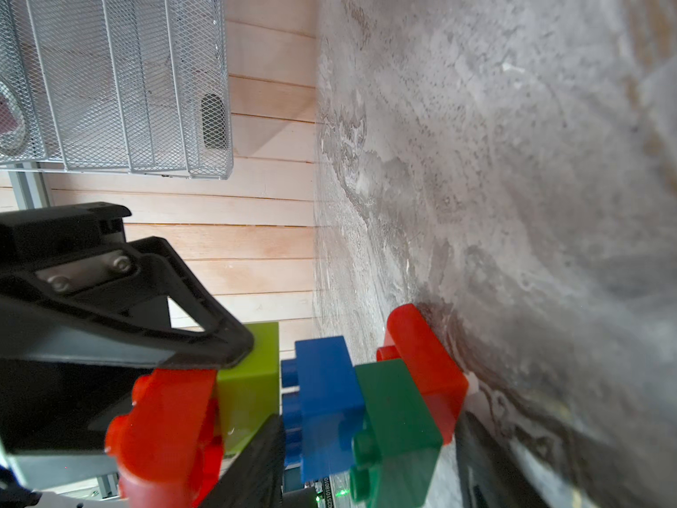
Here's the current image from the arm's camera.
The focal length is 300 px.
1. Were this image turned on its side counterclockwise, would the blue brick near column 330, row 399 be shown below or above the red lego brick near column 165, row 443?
above
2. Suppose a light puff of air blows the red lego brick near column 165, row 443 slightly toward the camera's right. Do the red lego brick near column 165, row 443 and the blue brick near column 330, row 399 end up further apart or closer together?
closer together
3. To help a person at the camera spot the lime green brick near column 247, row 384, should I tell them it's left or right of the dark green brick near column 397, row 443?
left
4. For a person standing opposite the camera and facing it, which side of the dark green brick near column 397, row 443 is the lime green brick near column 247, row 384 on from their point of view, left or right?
right
